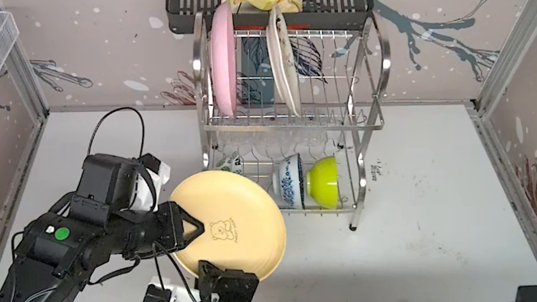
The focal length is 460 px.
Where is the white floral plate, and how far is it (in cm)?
(280, 36), 86.3 cm
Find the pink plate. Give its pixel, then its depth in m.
(222, 42), 0.713 m
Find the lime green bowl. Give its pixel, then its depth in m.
(323, 181), 0.941 m
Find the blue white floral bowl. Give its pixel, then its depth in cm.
(292, 184), 91.2 cm
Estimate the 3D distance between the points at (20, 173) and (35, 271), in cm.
77.4
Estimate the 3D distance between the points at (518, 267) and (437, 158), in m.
0.29
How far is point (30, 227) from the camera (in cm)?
52.3
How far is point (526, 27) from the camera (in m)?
1.07
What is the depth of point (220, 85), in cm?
72.8
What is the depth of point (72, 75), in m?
1.21
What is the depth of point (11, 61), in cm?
113.3
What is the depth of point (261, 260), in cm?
72.4
